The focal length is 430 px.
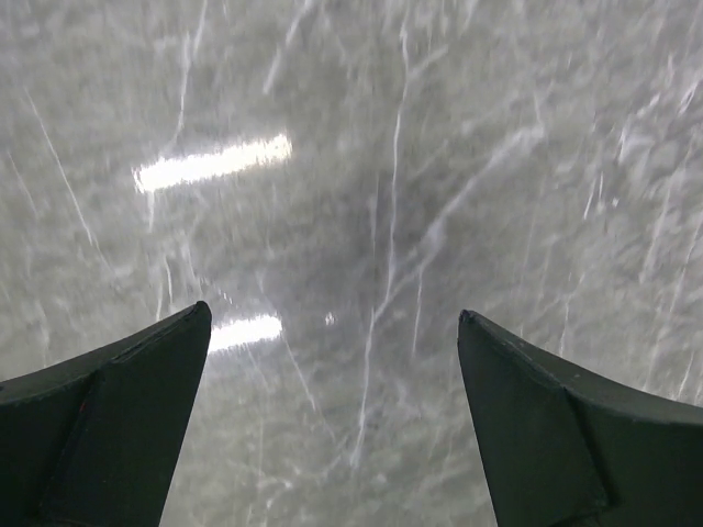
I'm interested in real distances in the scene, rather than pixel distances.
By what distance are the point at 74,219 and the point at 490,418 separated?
246 mm

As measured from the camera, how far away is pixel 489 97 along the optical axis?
25.7 centimetres

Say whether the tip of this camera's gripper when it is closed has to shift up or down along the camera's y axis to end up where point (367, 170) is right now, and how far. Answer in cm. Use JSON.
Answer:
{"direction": "up", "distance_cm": 7.5}

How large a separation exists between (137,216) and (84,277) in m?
0.049

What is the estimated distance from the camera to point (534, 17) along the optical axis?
9.86 inches

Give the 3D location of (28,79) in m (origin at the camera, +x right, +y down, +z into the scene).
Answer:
(-0.174, -0.101, 0.230)

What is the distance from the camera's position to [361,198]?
0.260m

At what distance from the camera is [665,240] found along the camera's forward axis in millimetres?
286

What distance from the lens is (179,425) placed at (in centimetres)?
12.4

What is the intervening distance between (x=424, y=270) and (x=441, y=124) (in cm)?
8.9

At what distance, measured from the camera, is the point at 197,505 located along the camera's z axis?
0.287 m

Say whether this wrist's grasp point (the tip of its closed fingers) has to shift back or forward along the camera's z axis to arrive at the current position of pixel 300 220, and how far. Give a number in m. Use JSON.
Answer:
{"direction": "forward", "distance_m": 0.109}

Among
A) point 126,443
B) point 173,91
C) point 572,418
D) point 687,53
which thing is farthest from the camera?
point 687,53

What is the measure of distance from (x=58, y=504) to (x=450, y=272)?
23.3 centimetres

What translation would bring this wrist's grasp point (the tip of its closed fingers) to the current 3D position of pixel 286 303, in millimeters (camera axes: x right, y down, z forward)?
(-34, 5, 118)

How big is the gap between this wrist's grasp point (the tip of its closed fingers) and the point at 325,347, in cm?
13.1

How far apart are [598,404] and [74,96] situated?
278 millimetres

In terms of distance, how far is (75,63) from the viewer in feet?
0.756

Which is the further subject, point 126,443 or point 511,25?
point 511,25

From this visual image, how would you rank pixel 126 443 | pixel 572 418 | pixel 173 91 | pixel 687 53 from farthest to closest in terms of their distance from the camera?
1. pixel 687 53
2. pixel 173 91
3. pixel 126 443
4. pixel 572 418

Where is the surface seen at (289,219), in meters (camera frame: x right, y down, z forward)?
(-0.036, -0.028, 0.258)

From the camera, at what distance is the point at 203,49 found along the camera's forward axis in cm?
23.6

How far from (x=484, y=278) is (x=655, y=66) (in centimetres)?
16.7

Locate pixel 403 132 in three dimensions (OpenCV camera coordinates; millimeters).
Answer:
(32, -80, 255)

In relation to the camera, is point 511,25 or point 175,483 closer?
point 511,25

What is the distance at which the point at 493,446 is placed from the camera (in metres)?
0.112
